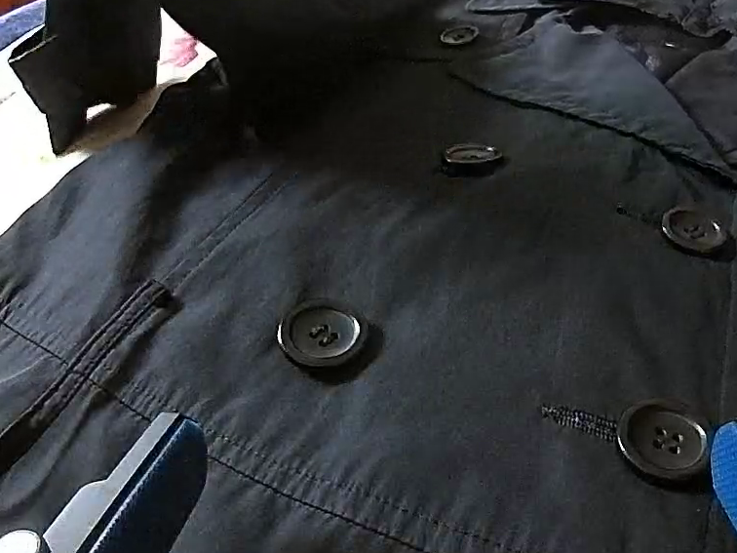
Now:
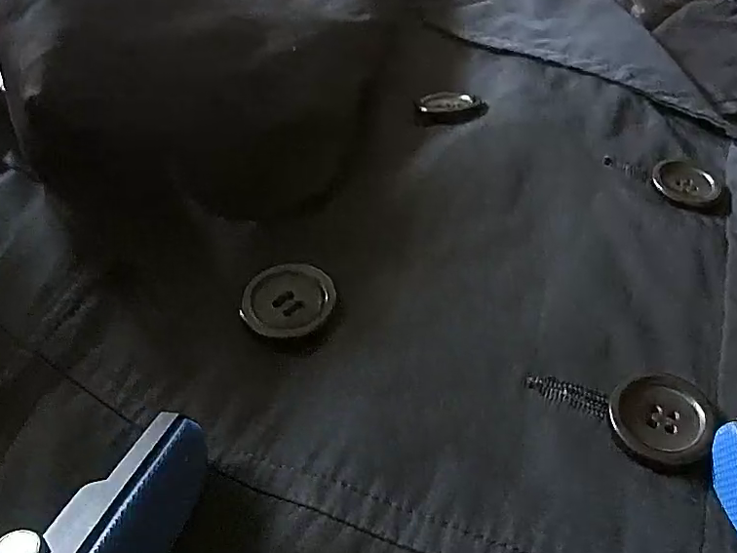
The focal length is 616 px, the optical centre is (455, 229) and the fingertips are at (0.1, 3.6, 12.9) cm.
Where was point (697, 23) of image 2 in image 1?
[709, 74]
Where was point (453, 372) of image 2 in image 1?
[476, 397]
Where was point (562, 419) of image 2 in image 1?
[574, 440]
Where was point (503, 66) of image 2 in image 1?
[524, 118]
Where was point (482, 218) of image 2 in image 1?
[504, 260]
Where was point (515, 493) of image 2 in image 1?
[530, 505]
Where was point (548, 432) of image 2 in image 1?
[561, 451]
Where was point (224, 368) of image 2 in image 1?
[262, 391]
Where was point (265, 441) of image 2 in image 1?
[300, 456]
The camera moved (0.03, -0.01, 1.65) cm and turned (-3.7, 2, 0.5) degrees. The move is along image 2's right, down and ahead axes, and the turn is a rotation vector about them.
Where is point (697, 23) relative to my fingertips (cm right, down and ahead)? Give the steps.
Match in image 1: (709, 74)
Lens distortion: too large to triangulate
Depth: about 27.5 cm
Right of the camera: about 11.9 cm
Down from the camera: about -10.2 cm
Offset = (right, down, depth) - fingertips = (11.9, -10.2, 27.5) - (0.1, 3.6, 12.9) = (11.8, -13.8, 14.6) cm
Between the fingers? no
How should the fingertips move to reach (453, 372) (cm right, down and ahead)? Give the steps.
Match in image 1: (476, 397)
Lens distortion: too large to triangulate
Depth: about 14.1 cm
Right of the camera = (x - centre x) * depth / focal length = (453 - 455) * 14.1 / 616 = 0.0 cm
Down from the camera = (y - centre y) * depth / focal length = (372 - 229) * 14.1 / 616 = 3.3 cm
Offset = (right, down, depth) - fingertips = (0.0, 3.3, 14.1) - (0.1, 3.6, 12.9) = (-0.1, -0.3, 1.2) cm
Between the fingers? maybe
